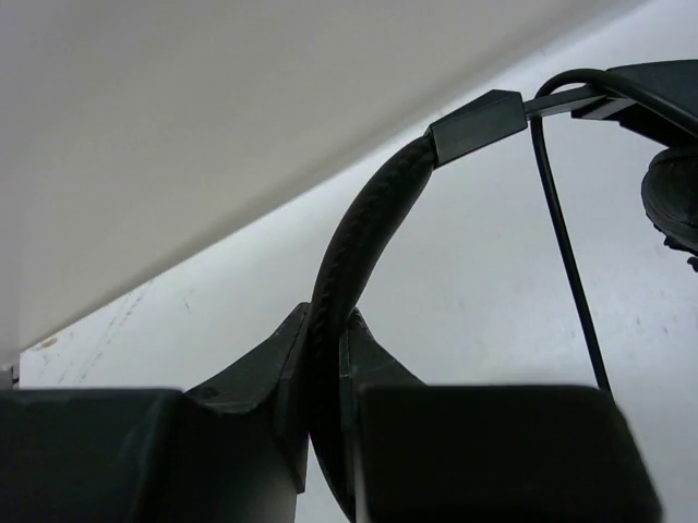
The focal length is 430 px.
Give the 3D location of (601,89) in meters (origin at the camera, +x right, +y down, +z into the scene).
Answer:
(0.070, -0.050, 0.118)

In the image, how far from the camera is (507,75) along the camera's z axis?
0.475 meters

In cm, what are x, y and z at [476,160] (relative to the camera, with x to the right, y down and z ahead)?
(13.2, -11.4, 45.3)

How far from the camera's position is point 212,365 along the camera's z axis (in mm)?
485

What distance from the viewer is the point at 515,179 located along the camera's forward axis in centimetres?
43.0

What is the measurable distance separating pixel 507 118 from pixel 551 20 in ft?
1.483

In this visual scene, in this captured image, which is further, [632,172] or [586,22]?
[586,22]

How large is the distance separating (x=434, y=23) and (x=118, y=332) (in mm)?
524

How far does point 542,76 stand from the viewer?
0.459 meters

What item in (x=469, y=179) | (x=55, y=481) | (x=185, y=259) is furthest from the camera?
(x=185, y=259)

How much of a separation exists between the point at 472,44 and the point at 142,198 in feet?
1.295

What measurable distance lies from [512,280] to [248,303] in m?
0.289

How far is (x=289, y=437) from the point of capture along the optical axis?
0.220 feet

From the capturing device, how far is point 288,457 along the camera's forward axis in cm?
6.7

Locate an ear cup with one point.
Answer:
(671, 196)

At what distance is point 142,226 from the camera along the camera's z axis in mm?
495

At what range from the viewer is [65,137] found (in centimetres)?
37.0

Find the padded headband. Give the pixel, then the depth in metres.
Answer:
(359, 241), 0.110 metres

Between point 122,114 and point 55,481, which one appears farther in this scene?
point 122,114
